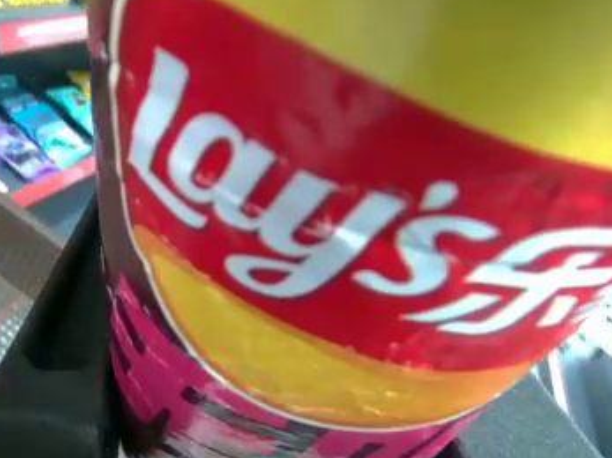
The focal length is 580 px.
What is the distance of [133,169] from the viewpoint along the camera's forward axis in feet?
0.173

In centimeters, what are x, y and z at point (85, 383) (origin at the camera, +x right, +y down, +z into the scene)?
(-3.1, 2.1, 7.7)

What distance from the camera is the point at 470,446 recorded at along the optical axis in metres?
0.083

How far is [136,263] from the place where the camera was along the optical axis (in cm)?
5.9

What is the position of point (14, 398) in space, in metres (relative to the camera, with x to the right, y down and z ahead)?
(-0.039, 0.023, 0.073)

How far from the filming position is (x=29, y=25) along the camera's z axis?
2.495 feet

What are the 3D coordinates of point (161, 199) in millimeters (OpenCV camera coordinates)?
(-14, -3, 53)

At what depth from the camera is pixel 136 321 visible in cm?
6.5

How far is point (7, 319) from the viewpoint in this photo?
0.571m

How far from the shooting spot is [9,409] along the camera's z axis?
0.071 metres

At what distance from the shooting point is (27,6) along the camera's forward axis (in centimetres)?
77.9

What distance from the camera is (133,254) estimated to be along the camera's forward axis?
5.9 cm
